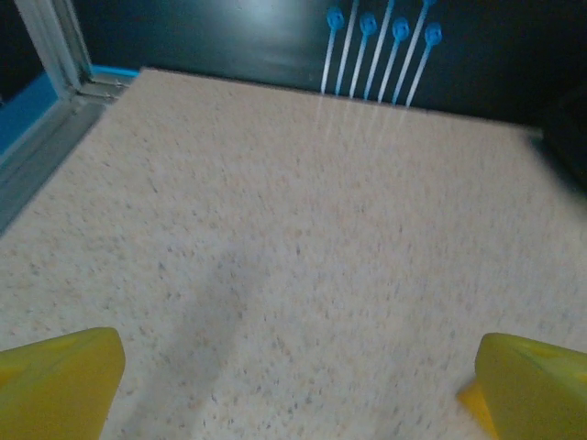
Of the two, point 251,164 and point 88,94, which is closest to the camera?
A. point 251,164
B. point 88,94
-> A.
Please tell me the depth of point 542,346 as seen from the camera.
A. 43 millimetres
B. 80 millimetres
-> B.
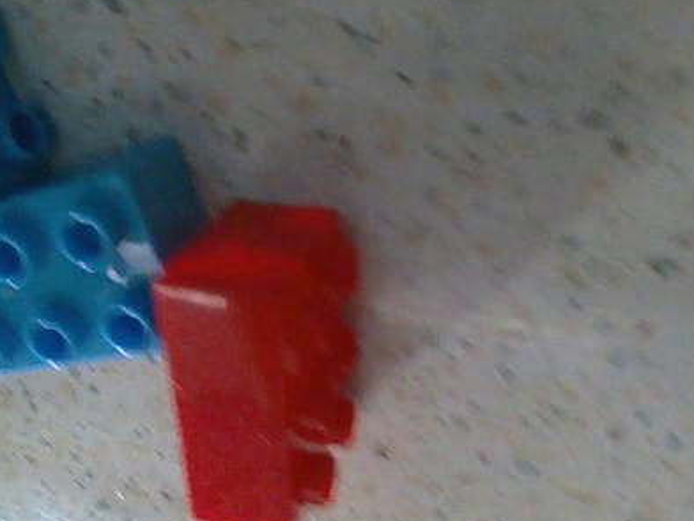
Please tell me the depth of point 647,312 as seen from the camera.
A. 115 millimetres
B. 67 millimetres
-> A.
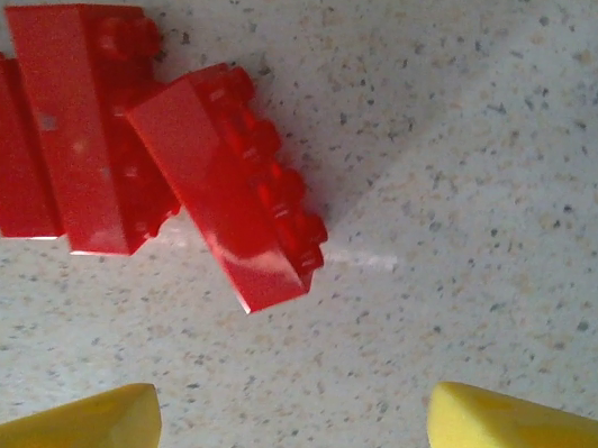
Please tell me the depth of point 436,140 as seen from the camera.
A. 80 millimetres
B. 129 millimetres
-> B.
